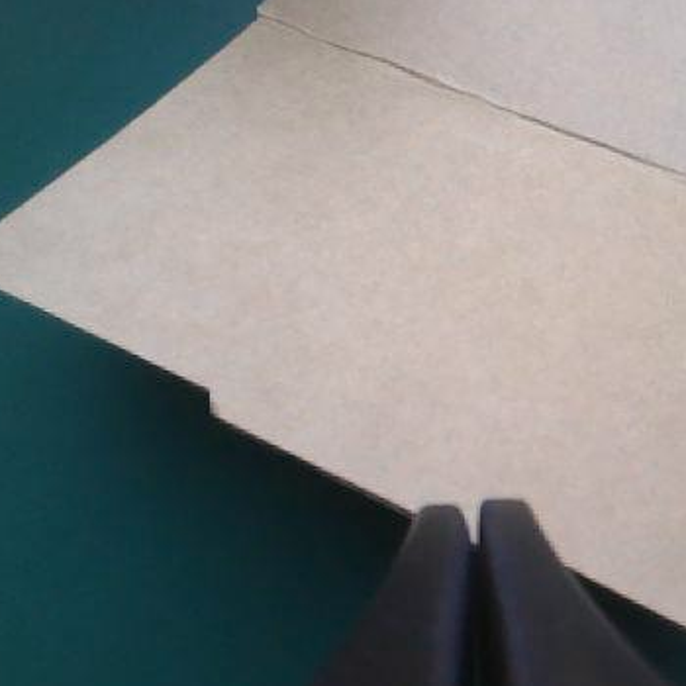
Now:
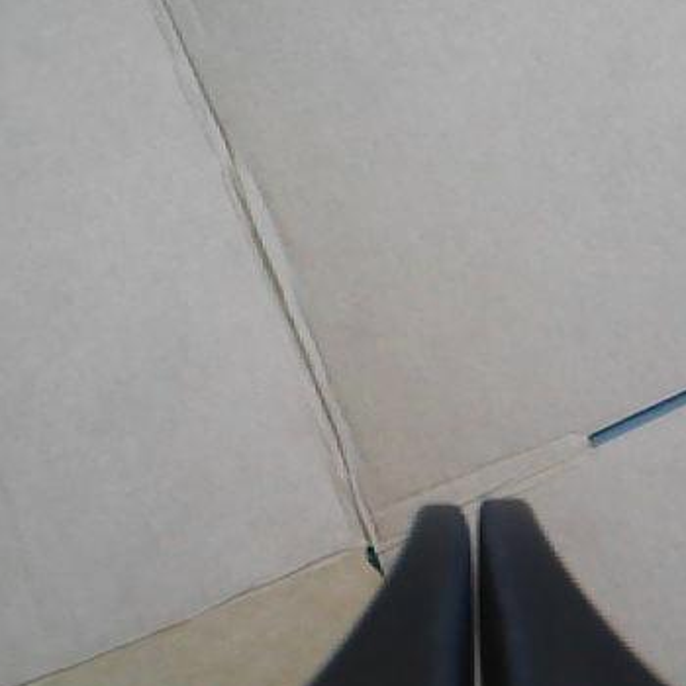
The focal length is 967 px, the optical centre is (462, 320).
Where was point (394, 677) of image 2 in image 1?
on the gripper
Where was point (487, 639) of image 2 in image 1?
on the gripper
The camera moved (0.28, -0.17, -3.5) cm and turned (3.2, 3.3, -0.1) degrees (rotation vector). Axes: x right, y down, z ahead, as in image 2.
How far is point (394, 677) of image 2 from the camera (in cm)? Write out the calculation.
Match in image 1: it moves with the camera, so can't triangulate
Estimated depth ~ 7.9 cm
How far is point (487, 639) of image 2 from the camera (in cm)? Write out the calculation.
Match in image 1: it moves with the camera, so can't triangulate
Estimated depth ~ 9.7 cm
